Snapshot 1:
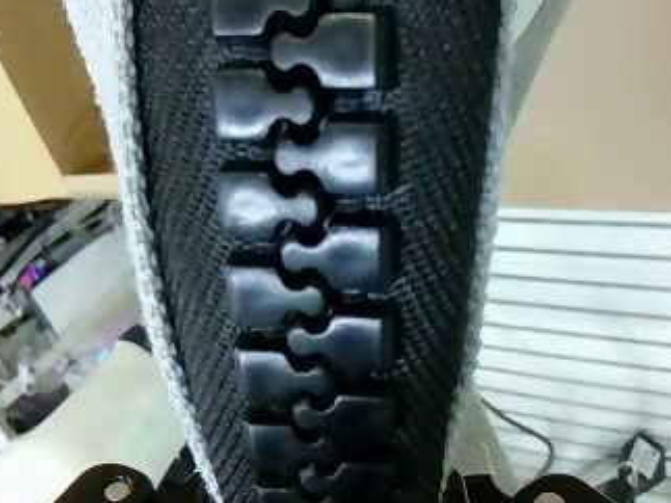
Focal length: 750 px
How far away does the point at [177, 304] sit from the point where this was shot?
approximately 0.063 meters
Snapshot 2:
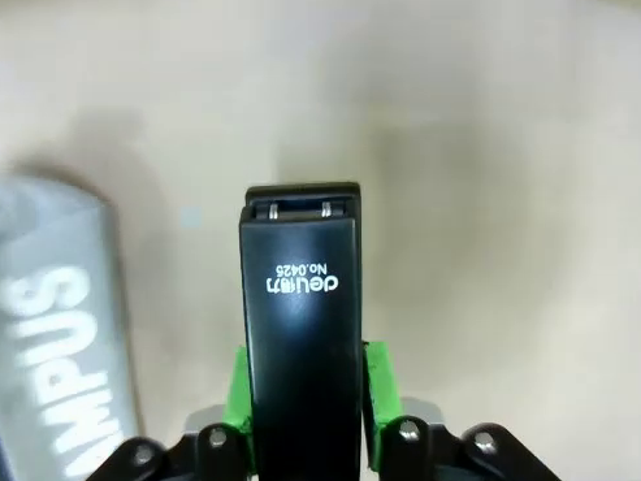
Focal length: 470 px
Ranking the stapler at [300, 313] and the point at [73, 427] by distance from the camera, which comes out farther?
the point at [73, 427]
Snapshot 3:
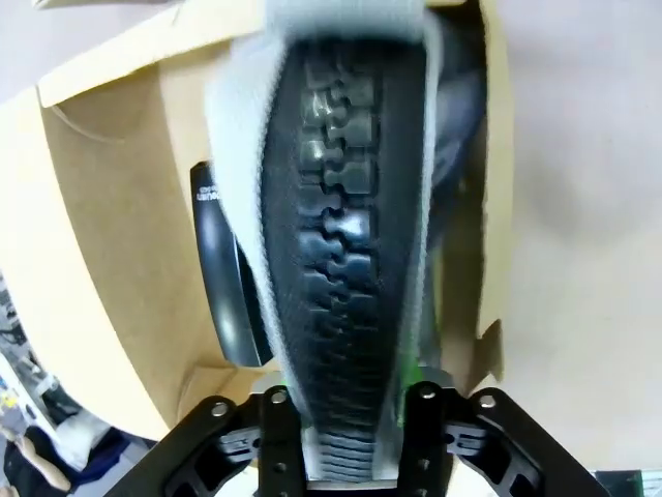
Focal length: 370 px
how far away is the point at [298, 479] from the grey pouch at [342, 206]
approximately 0.064 meters
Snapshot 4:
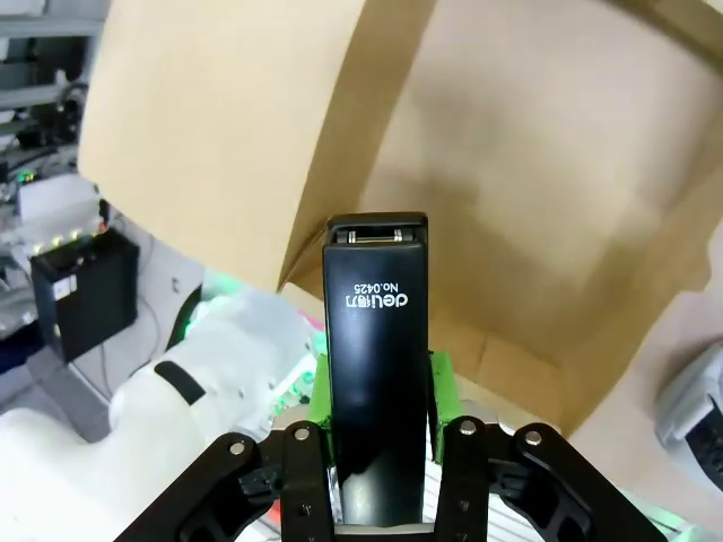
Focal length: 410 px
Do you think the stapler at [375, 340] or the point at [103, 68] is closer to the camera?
the stapler at [375, 340]
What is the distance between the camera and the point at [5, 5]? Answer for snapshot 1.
approximately 0.459 meters
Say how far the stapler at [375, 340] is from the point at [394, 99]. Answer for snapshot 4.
approximately 0.186 meters
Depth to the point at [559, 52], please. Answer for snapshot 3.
approximately 0.124 meters
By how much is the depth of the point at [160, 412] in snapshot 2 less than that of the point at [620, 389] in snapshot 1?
0.410 meters
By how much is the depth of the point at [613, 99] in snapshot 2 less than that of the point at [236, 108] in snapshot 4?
0.030 meters
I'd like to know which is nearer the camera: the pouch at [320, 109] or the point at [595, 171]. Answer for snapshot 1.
the pouch at [320, 109]
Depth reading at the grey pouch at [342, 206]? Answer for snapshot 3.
approximately 0.068 meters
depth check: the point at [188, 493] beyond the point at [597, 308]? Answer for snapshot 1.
no
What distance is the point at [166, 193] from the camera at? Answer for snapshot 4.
approximately 0.228 meters
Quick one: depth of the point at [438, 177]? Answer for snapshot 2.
approximately 0.181 meters
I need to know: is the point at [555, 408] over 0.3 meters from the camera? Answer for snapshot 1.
yes
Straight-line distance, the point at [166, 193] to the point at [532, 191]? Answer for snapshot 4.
approximately 0.222 meters
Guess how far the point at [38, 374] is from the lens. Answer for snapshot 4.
approximately 2.452 meters
